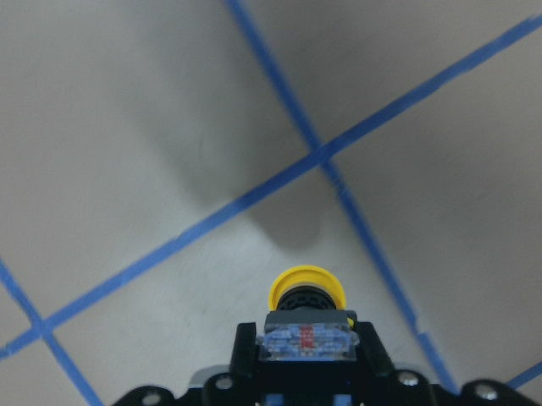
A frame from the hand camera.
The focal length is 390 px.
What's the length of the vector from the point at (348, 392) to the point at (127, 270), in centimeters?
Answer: Best guess: 20.8 cm.
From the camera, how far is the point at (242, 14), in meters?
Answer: 0.271 m or so.
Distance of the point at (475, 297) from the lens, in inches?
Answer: Roughly 12.0 in.
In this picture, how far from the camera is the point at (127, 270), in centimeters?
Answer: Close to 29.1 cm.
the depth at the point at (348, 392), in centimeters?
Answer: Estimated at 13.1 cm.
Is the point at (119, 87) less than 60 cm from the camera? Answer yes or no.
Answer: yes
